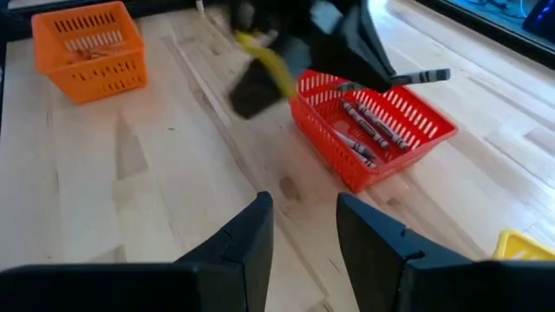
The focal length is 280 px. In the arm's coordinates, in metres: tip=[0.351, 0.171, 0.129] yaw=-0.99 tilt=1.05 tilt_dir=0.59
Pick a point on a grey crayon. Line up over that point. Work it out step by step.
Grey crayon: at (376, 137)
Where the gripper would land: (299, 296)
Offset right in the picture ≈ 0.093 m
Offset up in the picture ≈ 0.165 m
Picture right, in the arm's axes = (cos(yaw), sin(yaw)) = (cos(-0.99), sin(-0.99)) = (0.549, -0.836)
Picture up, in the arm's axes = (-sin(yaw), cos(yaw)) = (0.836, 0.549)
Move = offset right · picture right + offset up · picture up = 0.093 · (0.549, -0.836) + 0.165 · (0.836, 0.549) = (0.189, 0.013) m
Target = tip + move = (0.351, 0.171) + (0.189, 0.013) = (0.540, 0.184) m
Distance to move = √(0.189² + 0.013²) = 0.189 m
Lined up before moving (within 0.02 m)? 0.189 ≥ 0.02, so no
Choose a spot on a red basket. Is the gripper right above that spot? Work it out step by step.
Red basket: at (414, 120)
Where the gripper would land: (299, 296)
Offset right in the picture ≈ 0.129 m
Offset up in the picture ≈ 0.167 m
Picture right, in the arm's axes = (cos(yaw), sin(yaw)) = (cos(-0.99), sin(-0.99)) = (0.549, -0.836)
Picture up, in the arm's axes = (-sin(yaw), cos(yaw)) = (0.836, 0.549)
Move = offset right · picture right + offset up · picture up = 0.129 · (0.549, -0.836) + 0.167 · (0.836, 0.549) = (0.210, -0.016) m
Target = tip + move = (0.351, 0.171) + (0.210, -0.016) = (0.561, 0.155) m
Distance to move = √(0.210² + (-0.016)²) = 0.211 m
Lined up (within 0.02 m)? 0.211 ≥ 0.02, so no
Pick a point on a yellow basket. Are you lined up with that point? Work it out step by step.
Yellow basket: at (519, 247)
Where the gripper would land: (299, 296)
Offset right in the picture ≈ 0.154 m
Offset up in the picture ≈ 0.022 m
Picture right, in the arm's axes = (cos(yaw), sin(yaw)) = (cos(-0.99), sin(-0.99)) = (0.549, -0.836)
Picture up, in the arm's axes = (-sin(yaw), cos(yaw)) = (0.836, 0.549)
Move = offset right · picture right + offset up · picture up = 0.154 · (0.549, -0.836) + 0.022 · (0.836, 0.549) = (0.103, -0.117) m
Target = tip + move = (0.351, 0.171) + (0.103, -0.117) = (0.454, 0.054) m
Distance to move = √(0.103² + (-0.117)²) = 0.156 m
Lined up (within 0.02 m)? 0.156 ≥ 0.02, so no
